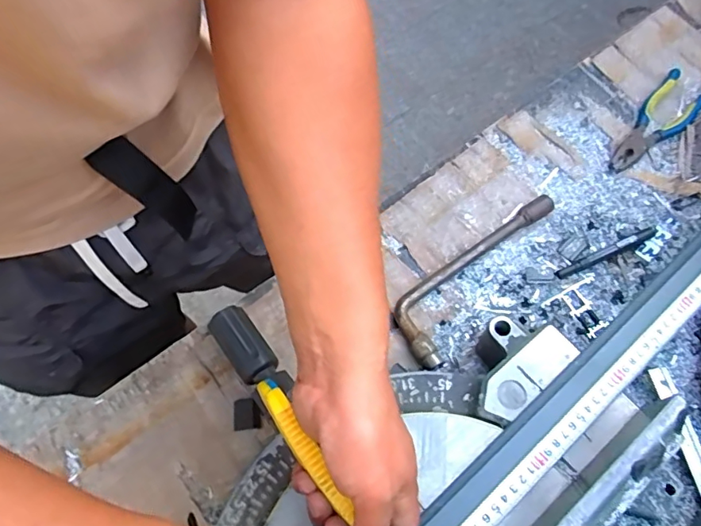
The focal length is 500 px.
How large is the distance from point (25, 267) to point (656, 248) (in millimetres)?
676

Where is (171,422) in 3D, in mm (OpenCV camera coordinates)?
(-177, 159, 512)

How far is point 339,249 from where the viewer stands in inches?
12.00

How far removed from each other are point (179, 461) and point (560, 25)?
181.0 cm

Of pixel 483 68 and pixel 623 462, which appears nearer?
pixel 623 462

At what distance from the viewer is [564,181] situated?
24.62 inches

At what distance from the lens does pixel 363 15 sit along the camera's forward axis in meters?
0.295

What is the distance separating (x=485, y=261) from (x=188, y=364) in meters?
0.349

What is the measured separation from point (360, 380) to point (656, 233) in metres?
0.464

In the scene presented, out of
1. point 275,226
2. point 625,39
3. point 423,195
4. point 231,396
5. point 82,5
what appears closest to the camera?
point 82,5

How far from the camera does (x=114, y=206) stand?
45.6 centimetres

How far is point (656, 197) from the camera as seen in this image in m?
0.611

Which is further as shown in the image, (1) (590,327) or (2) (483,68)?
(2) (483,68)

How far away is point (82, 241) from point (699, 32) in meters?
0.865

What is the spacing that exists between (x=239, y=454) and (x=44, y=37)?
1.318 ft

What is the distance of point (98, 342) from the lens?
63.2cm

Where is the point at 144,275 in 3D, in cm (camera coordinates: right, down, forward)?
(-22.1, 1.3, 55.7)

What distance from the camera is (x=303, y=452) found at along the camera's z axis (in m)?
0.356

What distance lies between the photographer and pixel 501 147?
64.4 cm

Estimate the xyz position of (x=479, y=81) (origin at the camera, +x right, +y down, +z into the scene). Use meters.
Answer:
(0.424, -0.592, 1.603)

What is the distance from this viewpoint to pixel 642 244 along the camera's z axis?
56.8 centimetres

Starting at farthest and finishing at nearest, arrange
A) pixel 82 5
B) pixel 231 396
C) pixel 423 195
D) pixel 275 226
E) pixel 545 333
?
pixel 423 195 → pixel 231 396 → pixel 545 333 → pixel 275 226 → pixel 82 5

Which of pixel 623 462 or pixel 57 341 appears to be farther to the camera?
pixel 57 341
